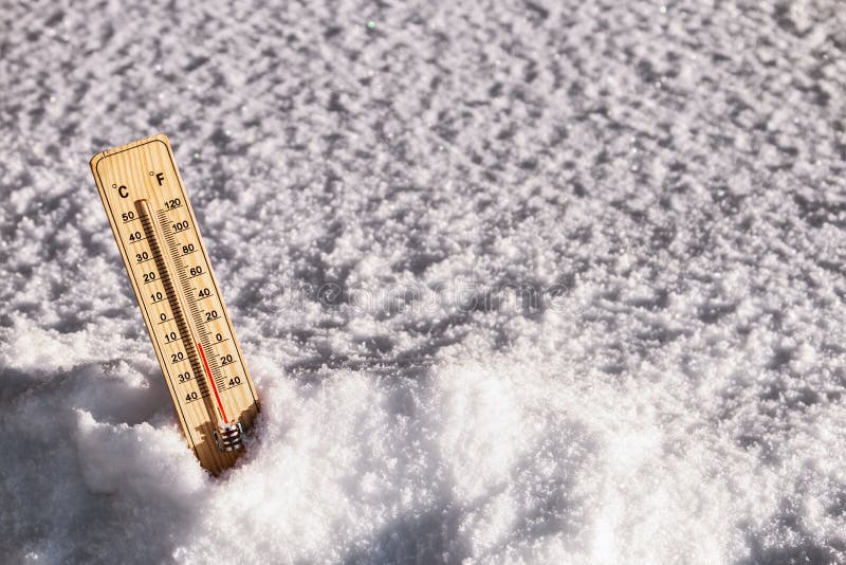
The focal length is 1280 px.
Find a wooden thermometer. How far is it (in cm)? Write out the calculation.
Location: (177, 296)
Edge pixels: (129, 144), (234, 461)
Apparent span = sqrt((234 - 129)**2 + (461 - 144)**2) = 334 px
Real span ~ 17.5 cm
Distance from the camera = focal length * real span / apparent span = 1280 * 17.5 / 334 = 67.1 cm
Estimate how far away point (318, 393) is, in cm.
71.2
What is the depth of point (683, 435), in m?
0.74
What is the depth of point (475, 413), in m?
0.70
